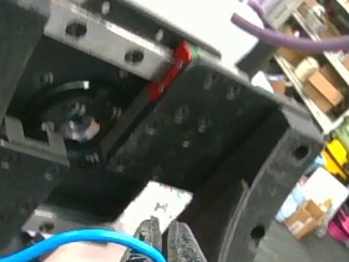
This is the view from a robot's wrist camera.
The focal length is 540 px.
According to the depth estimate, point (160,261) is 10.7 centimeters from the camera.
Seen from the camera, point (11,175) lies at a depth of 16.0 centimeters.
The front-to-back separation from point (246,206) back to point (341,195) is 377.3 centimeters.
